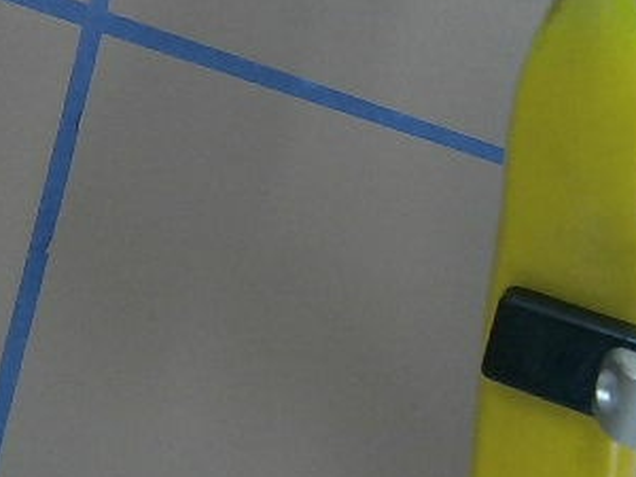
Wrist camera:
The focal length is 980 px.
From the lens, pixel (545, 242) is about 23.5 cm away.
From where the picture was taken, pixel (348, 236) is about 53.5 cm away.
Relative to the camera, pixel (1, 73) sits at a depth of 39.4 cm.
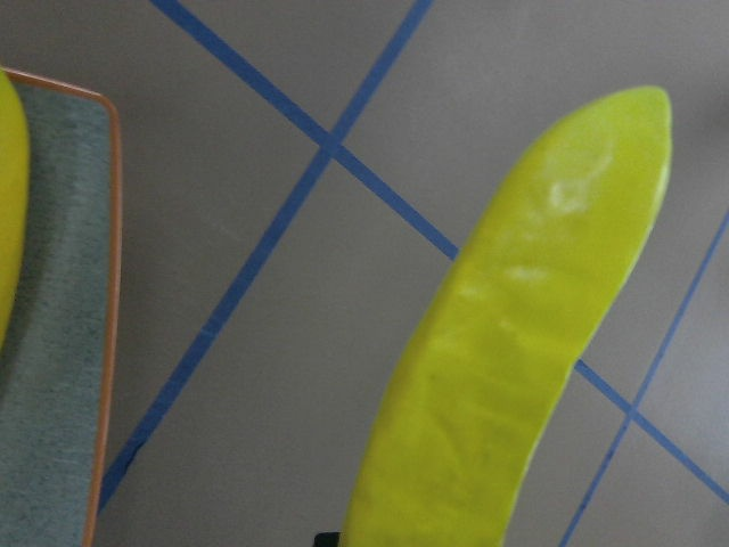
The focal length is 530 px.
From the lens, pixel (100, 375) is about 23.8 cm away.
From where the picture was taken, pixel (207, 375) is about 32.0 cm away.
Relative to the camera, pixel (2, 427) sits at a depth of 23.2 cm.
